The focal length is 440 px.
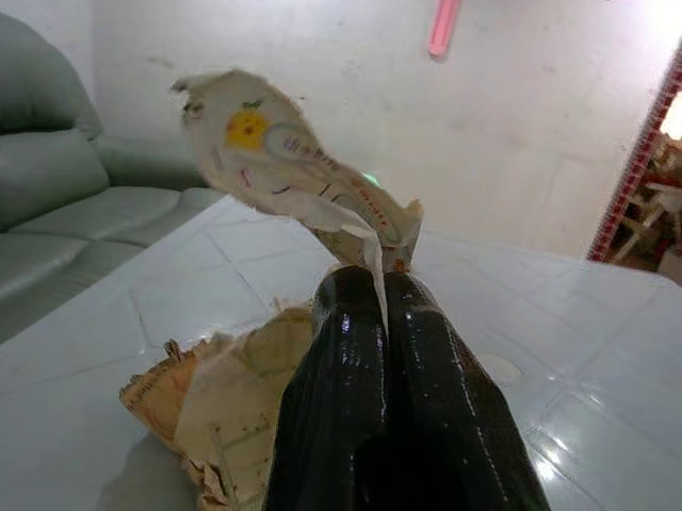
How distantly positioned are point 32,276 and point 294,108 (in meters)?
1.122

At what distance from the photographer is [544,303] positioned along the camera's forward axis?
0.565 metres

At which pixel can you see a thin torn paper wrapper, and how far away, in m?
[288,170], 0.109 m

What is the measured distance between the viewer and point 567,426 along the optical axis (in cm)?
33.7

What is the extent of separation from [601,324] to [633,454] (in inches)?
9.76

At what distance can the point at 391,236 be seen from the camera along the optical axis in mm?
106

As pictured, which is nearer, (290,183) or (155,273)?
(290,183)

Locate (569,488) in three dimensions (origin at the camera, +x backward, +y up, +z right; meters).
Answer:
(-0.279, -0.151, 0.147)

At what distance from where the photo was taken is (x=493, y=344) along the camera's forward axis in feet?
1.442

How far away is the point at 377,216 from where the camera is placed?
107 mm

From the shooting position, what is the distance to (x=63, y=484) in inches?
8.87

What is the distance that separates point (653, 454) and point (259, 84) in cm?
38.7

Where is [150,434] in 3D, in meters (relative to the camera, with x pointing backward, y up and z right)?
(-0.261, -0.109, -0.116)

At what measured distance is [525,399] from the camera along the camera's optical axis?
0.361 m

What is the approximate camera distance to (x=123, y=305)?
15.43 inches

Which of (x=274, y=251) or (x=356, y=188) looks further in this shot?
(x=274, y=251)

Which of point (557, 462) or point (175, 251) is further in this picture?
point (175, 251)
